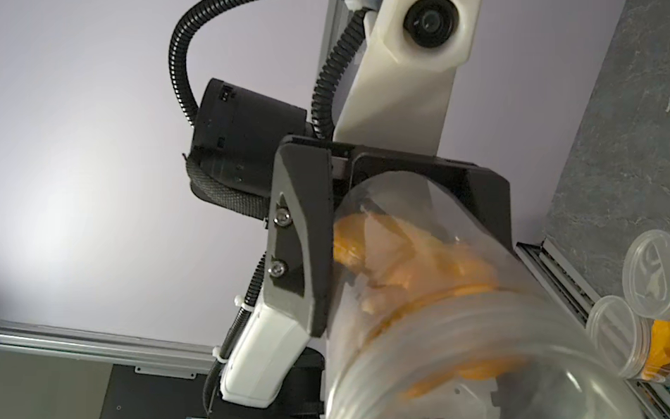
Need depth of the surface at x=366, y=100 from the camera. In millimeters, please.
The range from the camera to the surface at x=366, y=100 is 208 millimeters.
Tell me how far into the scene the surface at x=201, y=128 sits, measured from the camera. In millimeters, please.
The depth of the surface at x=201, y=128 is 272 millimeters.
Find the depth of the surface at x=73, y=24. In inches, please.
The distance between the lens and the surface at x=73, y=24 is 26.3 inches.
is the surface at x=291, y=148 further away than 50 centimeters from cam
no
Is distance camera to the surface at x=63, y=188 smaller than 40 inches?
yes
